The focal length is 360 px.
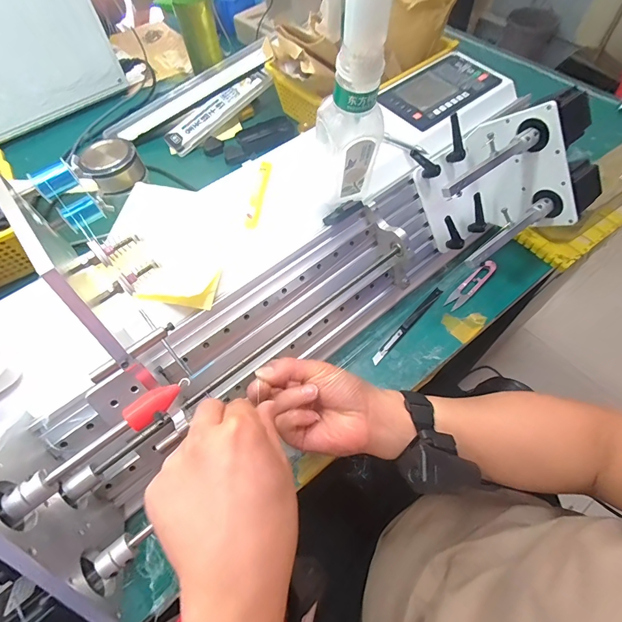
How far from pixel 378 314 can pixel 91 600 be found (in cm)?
38.9

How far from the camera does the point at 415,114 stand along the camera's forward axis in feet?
1.58

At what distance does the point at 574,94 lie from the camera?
38.3 cm

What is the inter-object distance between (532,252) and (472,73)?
0.27 m

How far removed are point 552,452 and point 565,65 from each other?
6.737 feet

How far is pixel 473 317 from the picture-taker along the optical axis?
0.49 meters

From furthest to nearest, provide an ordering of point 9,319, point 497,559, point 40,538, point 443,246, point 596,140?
point 596,140 → point 443,246 → point 9,319 → point 497,559 → point 40,538

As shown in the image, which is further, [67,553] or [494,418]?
[494,418]

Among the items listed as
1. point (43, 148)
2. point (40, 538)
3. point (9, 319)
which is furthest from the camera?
point (43, 148)

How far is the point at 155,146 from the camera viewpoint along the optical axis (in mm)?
710

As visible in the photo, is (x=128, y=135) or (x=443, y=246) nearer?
(x=443, y=246)

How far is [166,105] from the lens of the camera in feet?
2.39

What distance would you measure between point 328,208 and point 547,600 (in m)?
0.39

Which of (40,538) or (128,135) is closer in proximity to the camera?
(40,538)

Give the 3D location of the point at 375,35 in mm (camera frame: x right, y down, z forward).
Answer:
(50, -211, 277)

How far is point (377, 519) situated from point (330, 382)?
1.036 ft

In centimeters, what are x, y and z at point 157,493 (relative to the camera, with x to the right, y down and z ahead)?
(-9.6, 11.4, 22.5)

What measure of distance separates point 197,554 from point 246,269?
0.912 ft

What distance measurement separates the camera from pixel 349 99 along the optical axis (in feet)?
1.03

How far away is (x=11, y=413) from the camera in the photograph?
32.8cm

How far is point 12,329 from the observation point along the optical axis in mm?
362

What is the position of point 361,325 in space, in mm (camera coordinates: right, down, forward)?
(66, 19, 471)

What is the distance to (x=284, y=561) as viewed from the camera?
0.22 metres
